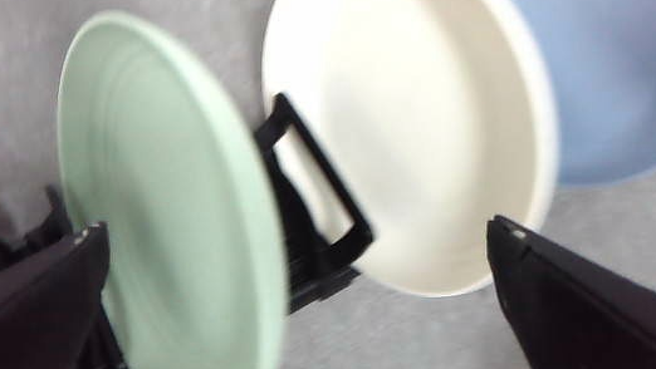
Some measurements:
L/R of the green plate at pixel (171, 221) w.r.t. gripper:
left
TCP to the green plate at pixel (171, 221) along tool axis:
0.131 m
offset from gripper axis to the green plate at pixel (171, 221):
left by 0.063 m, then down by 0.073 m
